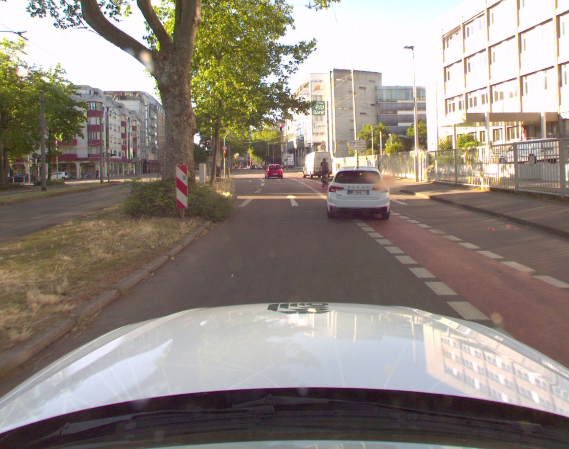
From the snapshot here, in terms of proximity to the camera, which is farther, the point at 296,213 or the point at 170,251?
the point at 296,213

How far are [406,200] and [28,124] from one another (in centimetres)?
3648

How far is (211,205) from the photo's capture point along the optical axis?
1009 cm

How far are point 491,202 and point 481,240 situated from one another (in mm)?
6007

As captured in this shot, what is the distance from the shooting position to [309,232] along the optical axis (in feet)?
27.3

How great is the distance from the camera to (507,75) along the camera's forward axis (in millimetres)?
39076

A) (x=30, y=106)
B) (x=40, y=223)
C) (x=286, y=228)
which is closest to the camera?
(x=286, y=228)

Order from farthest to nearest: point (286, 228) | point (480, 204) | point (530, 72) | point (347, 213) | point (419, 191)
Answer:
1. point (530, 72)
2. point (419, 191)
3. point (480, 204)
4. point (347, 213)
5. point (286, 228)

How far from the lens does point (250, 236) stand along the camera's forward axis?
797 cm

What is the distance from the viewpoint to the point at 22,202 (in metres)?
18.7

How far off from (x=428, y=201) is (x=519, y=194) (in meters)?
3.21

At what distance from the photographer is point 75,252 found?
20.5ft

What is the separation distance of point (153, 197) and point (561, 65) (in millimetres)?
40052

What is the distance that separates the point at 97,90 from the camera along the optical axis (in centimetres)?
7263

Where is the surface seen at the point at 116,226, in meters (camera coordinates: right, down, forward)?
(-3.73, 0.00, 8.48)

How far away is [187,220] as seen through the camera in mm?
9207

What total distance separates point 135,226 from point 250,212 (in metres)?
4.03

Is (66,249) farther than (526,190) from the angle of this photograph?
No

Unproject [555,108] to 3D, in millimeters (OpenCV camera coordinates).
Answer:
(26165, -10925, 33965)

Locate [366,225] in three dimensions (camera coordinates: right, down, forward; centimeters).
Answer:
(202, 0, 920)

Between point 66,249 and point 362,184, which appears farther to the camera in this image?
point 362,184

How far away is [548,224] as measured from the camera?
27.5ft

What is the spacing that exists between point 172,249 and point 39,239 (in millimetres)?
3189
